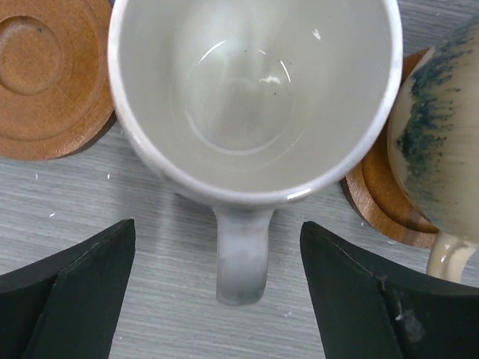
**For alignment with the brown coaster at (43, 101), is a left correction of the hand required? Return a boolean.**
True

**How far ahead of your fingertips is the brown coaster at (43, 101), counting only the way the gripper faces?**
6.1 centimetres

